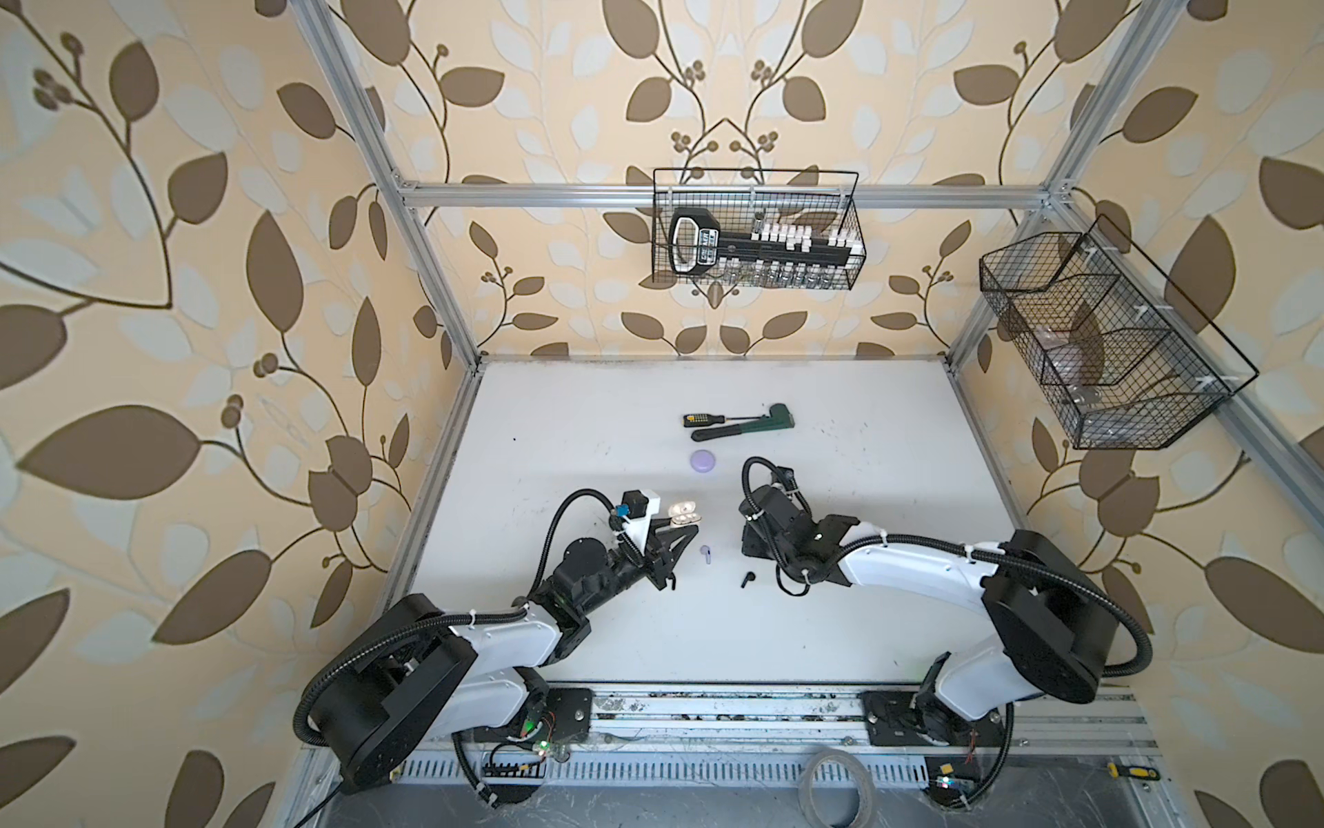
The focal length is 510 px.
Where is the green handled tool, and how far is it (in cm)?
(711, 426), 109.1 cm
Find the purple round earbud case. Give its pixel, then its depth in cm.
(703, 460), 104.0 cm
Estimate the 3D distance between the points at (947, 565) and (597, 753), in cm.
55.5
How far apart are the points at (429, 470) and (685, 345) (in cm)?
63.9
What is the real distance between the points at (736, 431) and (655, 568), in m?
0.444
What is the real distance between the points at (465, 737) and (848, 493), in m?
0.758
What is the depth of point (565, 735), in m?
0.734
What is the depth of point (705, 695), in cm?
78.1
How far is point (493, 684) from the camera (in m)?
0.596
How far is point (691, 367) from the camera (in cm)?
122.9
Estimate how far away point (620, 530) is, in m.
0.692
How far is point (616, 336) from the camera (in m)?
1.214
